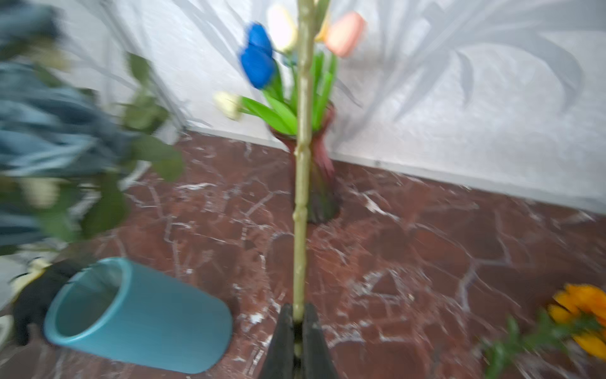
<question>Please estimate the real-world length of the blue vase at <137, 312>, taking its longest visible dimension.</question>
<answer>22.3 cm</answer>
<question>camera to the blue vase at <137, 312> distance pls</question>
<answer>19.9 cm</answer>
